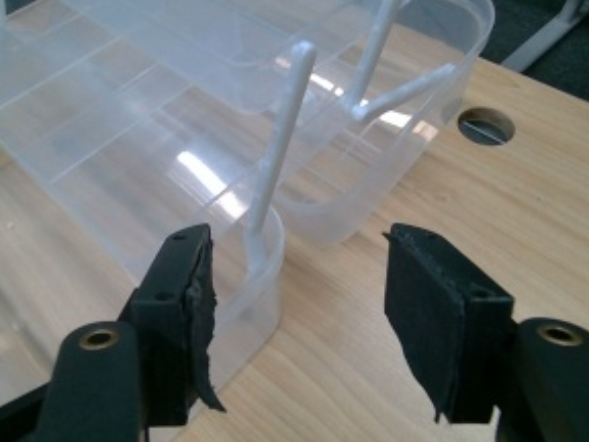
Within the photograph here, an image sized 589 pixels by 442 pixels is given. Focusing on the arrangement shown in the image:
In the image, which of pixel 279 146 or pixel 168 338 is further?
pixel 279 146

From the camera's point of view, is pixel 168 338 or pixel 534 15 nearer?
pixel 168 338

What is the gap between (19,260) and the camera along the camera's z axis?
0.35 metres

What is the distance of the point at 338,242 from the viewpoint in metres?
0.35

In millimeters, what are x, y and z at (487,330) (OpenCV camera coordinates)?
(30, 17, 72)

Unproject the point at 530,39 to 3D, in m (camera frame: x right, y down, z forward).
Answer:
(0.752, -0.579, 1.478)

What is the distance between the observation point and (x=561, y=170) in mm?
389

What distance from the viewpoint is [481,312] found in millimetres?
71

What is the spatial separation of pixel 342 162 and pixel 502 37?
1.41m

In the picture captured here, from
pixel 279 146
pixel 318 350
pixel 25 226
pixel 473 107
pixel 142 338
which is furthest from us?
pixel 473 107

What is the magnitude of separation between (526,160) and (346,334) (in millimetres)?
225

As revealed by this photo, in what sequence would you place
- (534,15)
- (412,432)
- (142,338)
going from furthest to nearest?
(534,15), (412,432), (142,338)

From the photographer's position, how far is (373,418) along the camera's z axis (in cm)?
28.1

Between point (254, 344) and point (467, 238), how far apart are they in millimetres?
182

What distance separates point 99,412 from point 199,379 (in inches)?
1.04

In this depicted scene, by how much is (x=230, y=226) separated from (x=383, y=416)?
174 mm

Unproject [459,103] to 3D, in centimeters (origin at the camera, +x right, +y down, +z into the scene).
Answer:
(14.7, -10.5, 41.0)

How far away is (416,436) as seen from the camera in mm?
275

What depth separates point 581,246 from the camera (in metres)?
0.35

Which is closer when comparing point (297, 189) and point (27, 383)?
point (27, 383)

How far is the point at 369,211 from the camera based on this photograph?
356 millimetres

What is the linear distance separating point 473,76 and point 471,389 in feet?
1.47

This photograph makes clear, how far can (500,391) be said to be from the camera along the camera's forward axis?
0.07m
